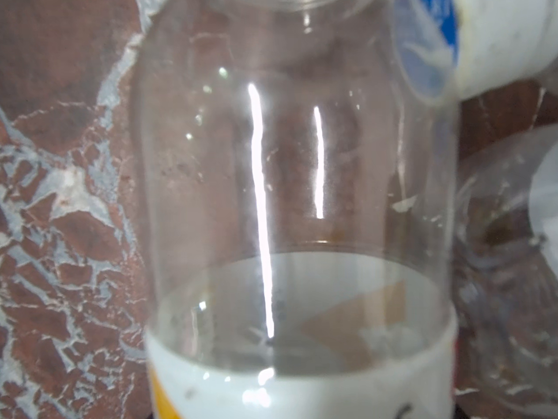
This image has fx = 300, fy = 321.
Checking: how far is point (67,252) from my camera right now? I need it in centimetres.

That's 10.8 centimetres.

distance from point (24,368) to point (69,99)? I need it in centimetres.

Somewhere around 9.2 centimetres.

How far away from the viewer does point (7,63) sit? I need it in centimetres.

Its depth is about 10.0 centimetres.

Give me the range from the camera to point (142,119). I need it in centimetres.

Roughly 10.0 centimetres from the viewpoint.

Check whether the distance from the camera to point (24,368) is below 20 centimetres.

Yes.

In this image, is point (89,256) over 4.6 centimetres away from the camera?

Yes.

